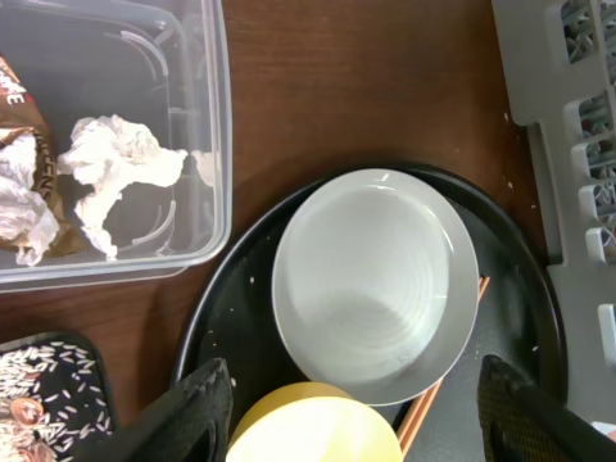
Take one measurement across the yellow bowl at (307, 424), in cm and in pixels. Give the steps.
Physical span ~ 9.1 cm
Opposite edges: (240, 422), (385, 422)
Span in the image = 385 - 240 = 145 px
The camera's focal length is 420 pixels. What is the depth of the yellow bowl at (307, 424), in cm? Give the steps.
Depth = focal length * physical span / span in the image = 420 * 9.1 / 145 = 26.4 cm
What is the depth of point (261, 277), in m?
0.312
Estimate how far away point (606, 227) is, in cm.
38.4
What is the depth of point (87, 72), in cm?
27.5
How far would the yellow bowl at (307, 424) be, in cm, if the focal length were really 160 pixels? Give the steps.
Depth = focal length * physical span / span in the image = 160 * 9.1 / 145 = 10.0 cm
